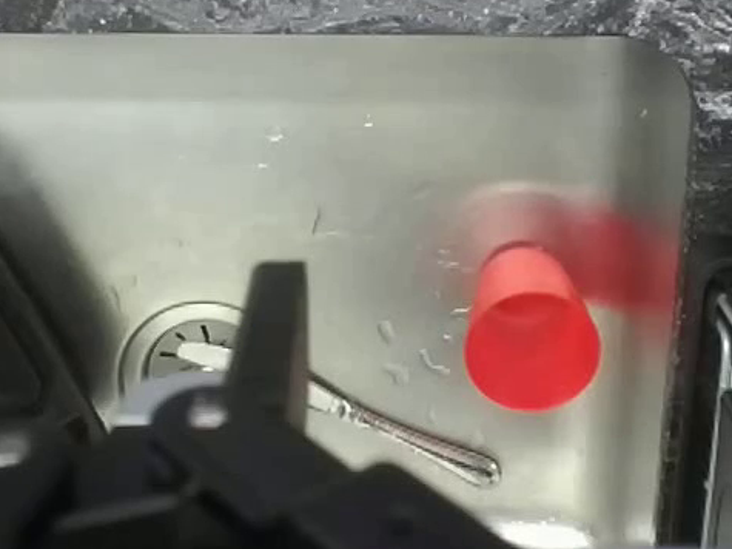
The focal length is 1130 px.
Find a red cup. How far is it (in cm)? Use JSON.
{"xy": [532, 335], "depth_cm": 62.8}
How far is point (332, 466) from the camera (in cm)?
10.0
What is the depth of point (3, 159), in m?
0.695
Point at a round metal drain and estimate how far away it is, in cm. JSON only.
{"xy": [198, 323], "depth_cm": 73.4}
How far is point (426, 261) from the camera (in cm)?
71.3
